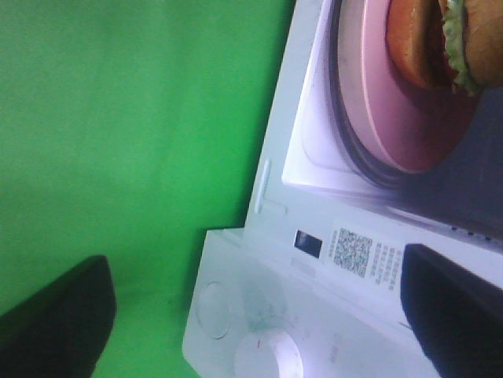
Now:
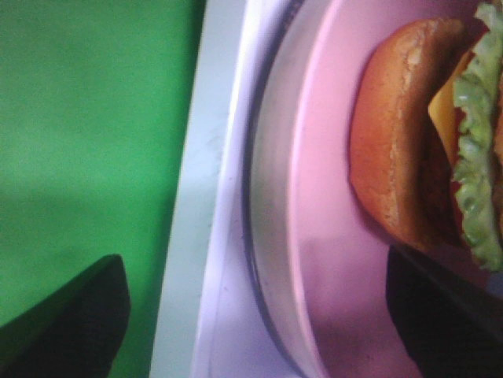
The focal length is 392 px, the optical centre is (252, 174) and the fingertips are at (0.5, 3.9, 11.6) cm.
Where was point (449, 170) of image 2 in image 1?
[441, 17]
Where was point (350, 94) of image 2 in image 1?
out of view
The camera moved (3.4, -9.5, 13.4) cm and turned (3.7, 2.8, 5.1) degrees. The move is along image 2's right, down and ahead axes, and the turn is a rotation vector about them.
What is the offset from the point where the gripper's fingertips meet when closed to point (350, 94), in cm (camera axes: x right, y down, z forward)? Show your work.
Match in image 1: out of view, so can't triangulate
Estimated depth ≈ 17.7 cm
Right of the camera = (x - centre x) · depth / focal length = (350 - 252) · 17.7 / 392 = 4.4 cm
Down from the camera = (y - centre y) · depth / focal length = (94 - 174) · 17.7 / 392 = -3.6 cm
Offset = (right, down, depth) - fingertips = (4.4, -3.6, 17.7) - (0.5, 3.9, 11.6) = (3.9, -7.5, 6.1) cm
Would the fingertips close on that exact spot? no
